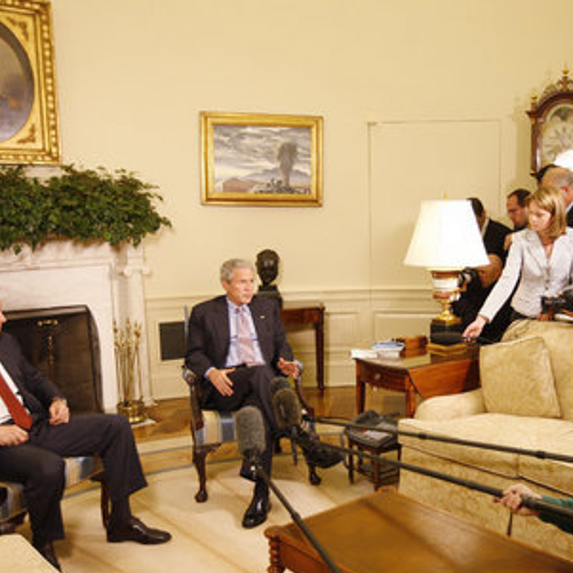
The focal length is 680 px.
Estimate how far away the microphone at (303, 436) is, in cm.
180.6
